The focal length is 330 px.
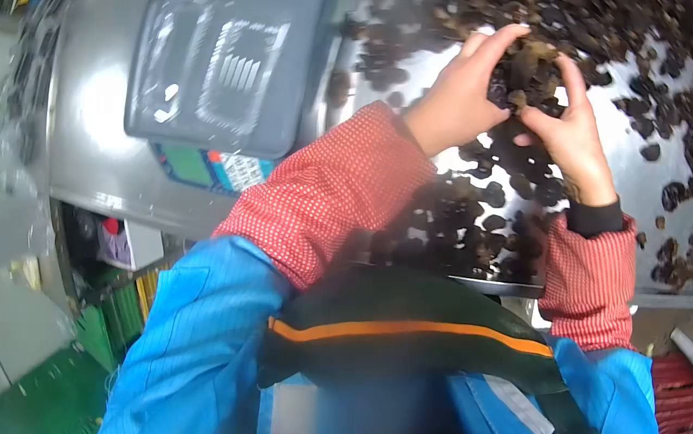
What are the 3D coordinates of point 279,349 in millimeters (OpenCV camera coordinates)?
(-47, 88, 209)

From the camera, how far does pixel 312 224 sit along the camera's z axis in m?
0.287

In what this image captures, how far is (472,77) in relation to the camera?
25.9cm

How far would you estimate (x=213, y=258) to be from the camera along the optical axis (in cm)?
25.2

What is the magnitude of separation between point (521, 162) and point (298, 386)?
414 mm

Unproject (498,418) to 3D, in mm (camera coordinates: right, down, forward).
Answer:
(86, 124, 160)

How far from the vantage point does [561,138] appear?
0.832 feet

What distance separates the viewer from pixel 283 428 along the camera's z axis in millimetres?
143

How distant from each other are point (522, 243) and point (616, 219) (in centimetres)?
20.7

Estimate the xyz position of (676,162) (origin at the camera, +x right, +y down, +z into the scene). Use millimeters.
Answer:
(513, -87, 325)

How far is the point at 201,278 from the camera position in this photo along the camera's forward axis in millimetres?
240

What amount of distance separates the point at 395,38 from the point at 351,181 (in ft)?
0.900

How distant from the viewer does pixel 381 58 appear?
0.431m

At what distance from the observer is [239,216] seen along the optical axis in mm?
299

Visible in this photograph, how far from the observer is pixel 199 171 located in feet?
1.637

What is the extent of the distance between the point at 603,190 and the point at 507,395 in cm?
20.7

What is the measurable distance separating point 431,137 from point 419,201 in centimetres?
20.3
